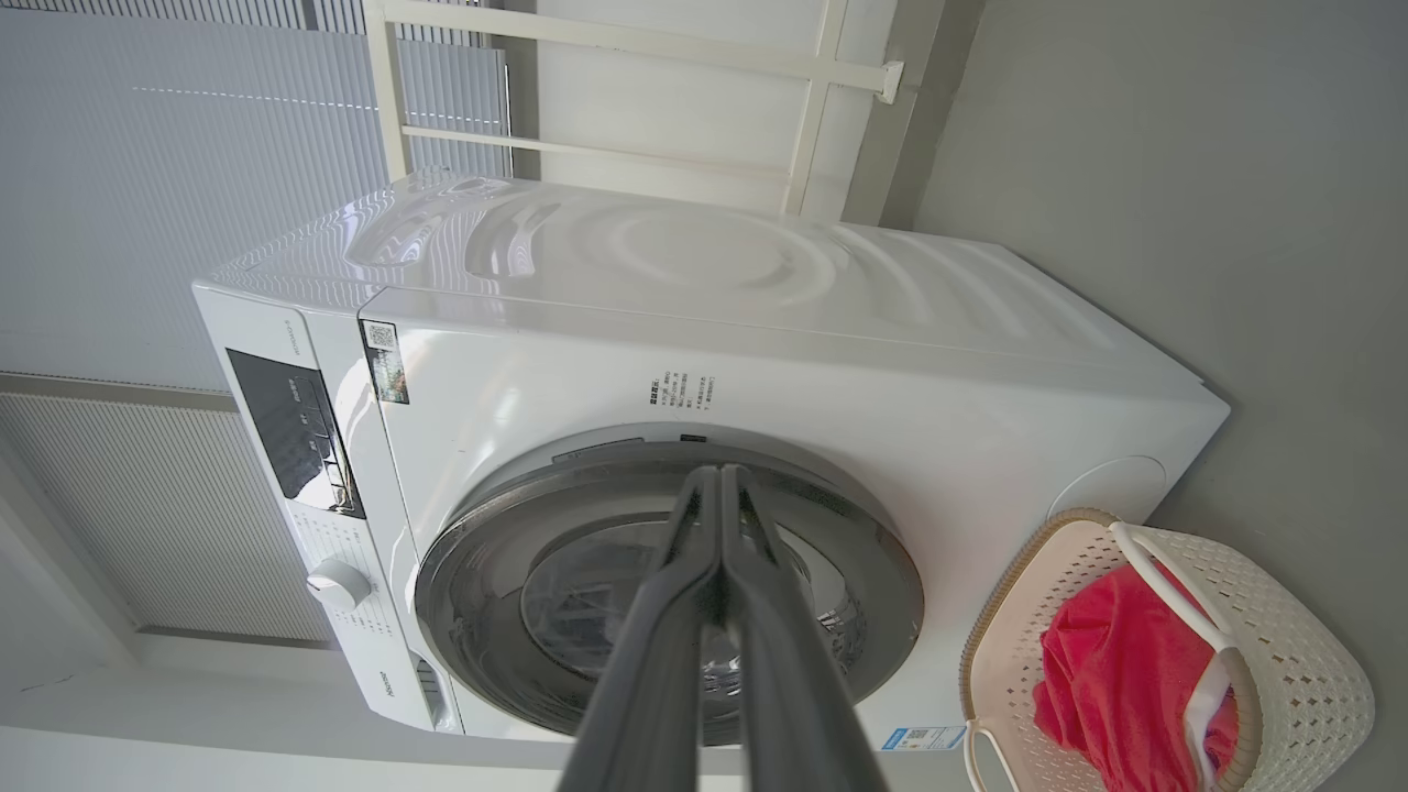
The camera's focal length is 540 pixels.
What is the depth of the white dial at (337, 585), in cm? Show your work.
Physical size ≈ 5.3 cm
Opposite edges: (317, 565), (356, 604)
Size in the image = sqrt((356 - 317)^2 + (604 - 565)^2) = 55 px
Distance = focal length * physical size / size in the image = 540 * 5.3 / 55 = 52.0 cm
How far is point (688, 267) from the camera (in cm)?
54.9
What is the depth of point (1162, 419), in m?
0.420
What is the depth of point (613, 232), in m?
0.606
